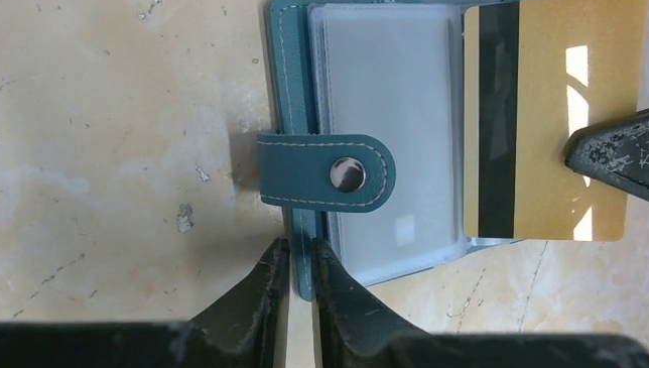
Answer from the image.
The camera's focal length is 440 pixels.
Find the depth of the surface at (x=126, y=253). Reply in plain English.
The distance between the lens and the surface at (x=126, y=253) is 129 mm.
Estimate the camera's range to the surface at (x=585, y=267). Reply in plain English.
In this image, the depth of the surface at (x=585, y=267) is roughly 231 mm.
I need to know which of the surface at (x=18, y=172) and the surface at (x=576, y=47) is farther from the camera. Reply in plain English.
Between the surface at (x=576, y=47) and the surface at (x=18, y=172), the one that lies farther from the camera is the surface at (x=576, y=47).
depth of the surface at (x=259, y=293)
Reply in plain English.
The distance between the lens and the surface at (x=259, y=293) is 94 mm.
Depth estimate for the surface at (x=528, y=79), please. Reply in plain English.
The z-distance from the camera to the surface at (x=528, y=79) is 156 mm.
